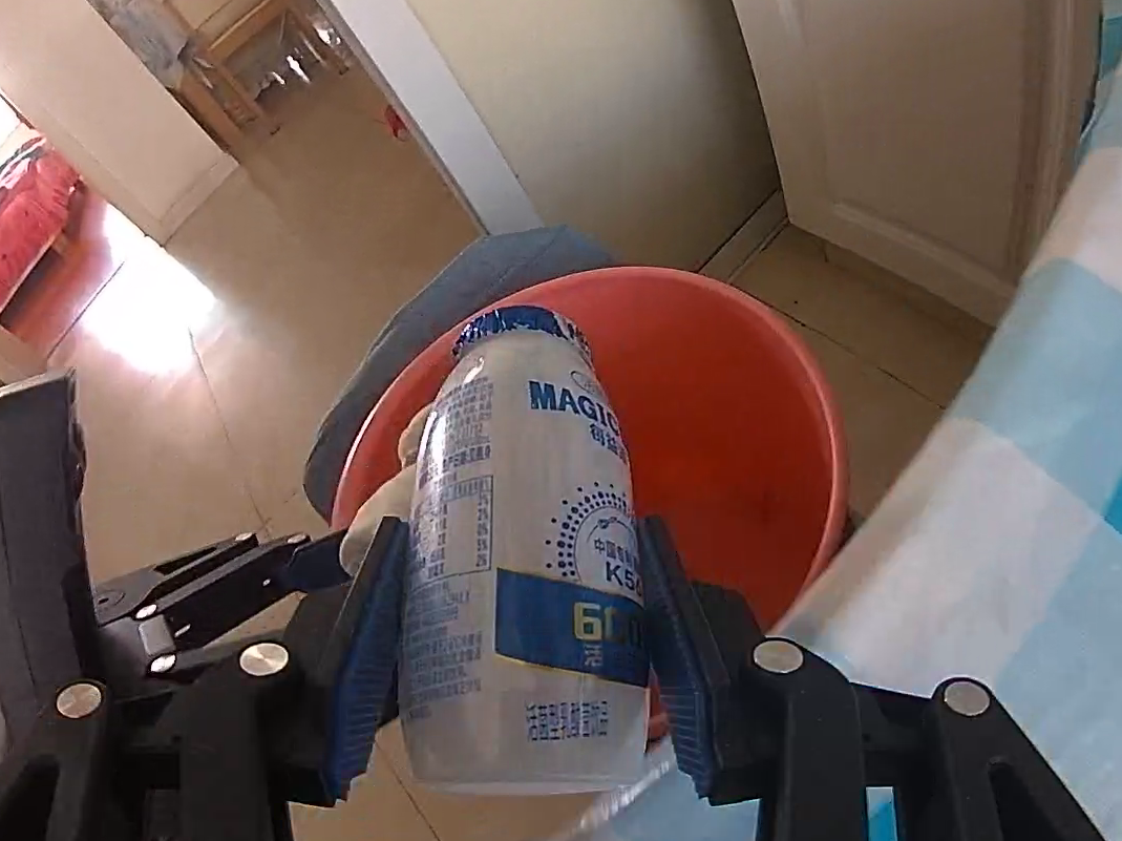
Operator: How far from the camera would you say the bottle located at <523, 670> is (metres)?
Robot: The bottle located at <523, 670> has a depth from the camera of 0.086 metres.
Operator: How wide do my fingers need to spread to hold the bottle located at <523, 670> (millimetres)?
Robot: Side to side, the width of the bottle located at <523, 670> is about 37 millimetres.
